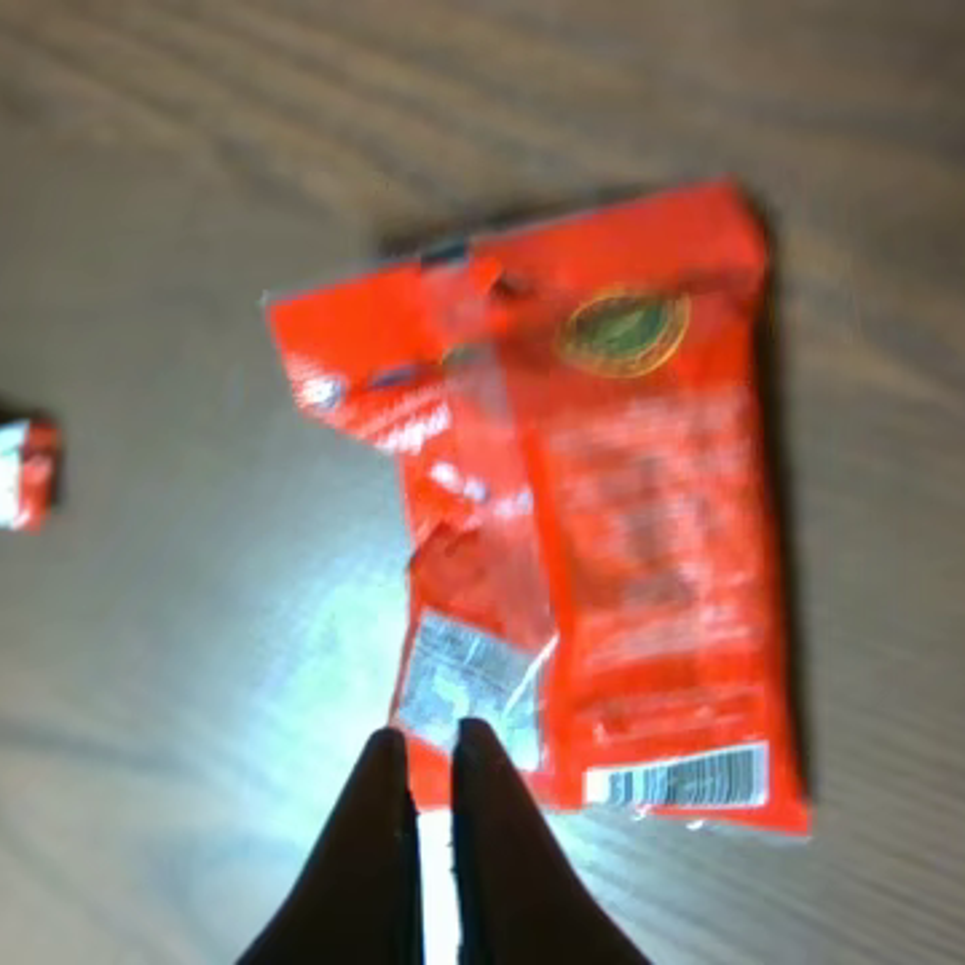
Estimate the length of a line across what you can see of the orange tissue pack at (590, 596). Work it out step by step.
Real size: about 14.3 cm
Edges: (505, 231), (641, 811)
Apparent size = sqrt((641 - 505)^2 + (811 - 231)^2) = 596 px
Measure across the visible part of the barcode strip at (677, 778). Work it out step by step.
Real size: about 4.3 cm
Edges: (588, 783), (764, 774)
Apparent size = sqrt((764 - 588)^2 + (783 - 774)^2) = 176 px
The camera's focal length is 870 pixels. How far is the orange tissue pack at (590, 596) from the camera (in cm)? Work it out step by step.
Distance = focal length * real size / apparent size = 870 * 14.3 / 596 = 20.9 cm
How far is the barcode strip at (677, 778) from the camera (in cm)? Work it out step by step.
Distance = focal length * real size / apparent size = 870 * 4.3 / 176 = 21.3 cm
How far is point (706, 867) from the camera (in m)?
0.236
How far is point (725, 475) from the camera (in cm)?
19.6
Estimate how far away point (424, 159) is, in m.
0.231
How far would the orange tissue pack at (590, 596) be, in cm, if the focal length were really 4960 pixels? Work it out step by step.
Distance = focal length * real size / apparent size = 4960 * 14.3 / 596 = 119.0 cm
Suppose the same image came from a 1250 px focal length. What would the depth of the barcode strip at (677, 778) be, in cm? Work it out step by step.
Distance = focal length * real size / apparent size = 1250 * 4.3 / 176 = 30.5 cm
